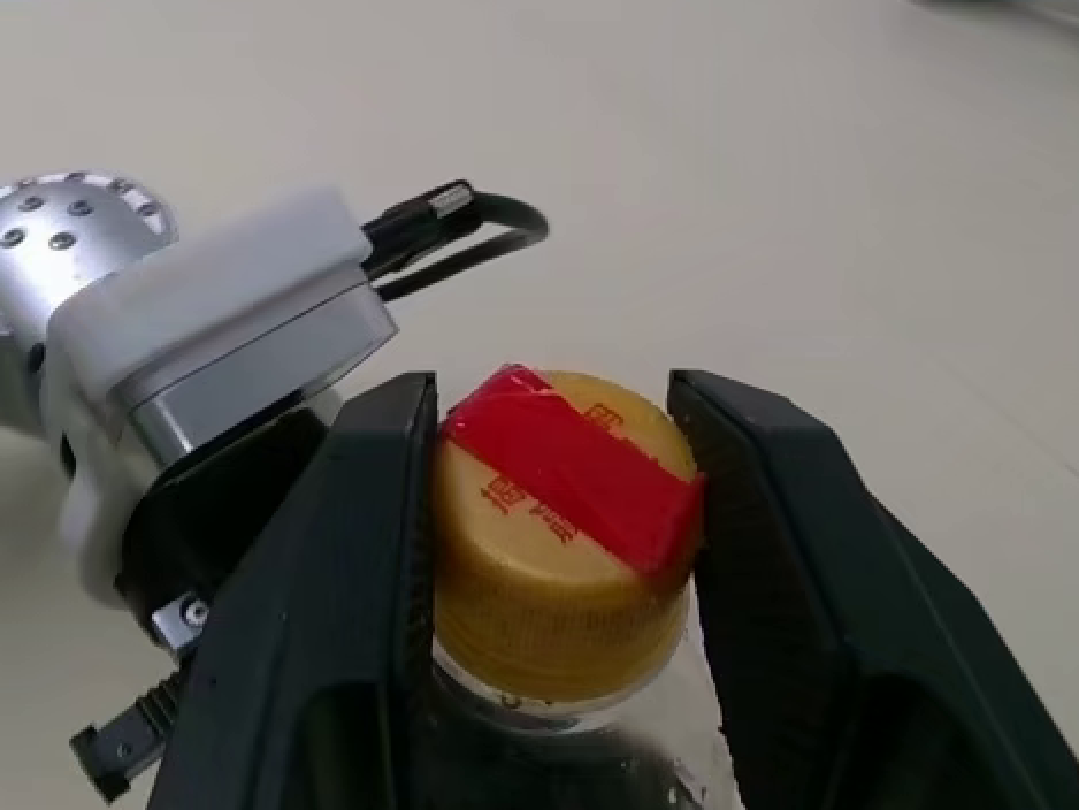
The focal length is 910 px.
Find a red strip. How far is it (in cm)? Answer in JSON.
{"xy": [590, 475], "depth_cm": 8.5}
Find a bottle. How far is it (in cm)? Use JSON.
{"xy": [574, 751], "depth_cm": 10.1}
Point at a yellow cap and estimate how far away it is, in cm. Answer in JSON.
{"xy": [544, 615], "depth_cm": 7.9}
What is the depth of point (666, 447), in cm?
8.8
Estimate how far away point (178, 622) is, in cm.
16.0
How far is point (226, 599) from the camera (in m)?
0.065
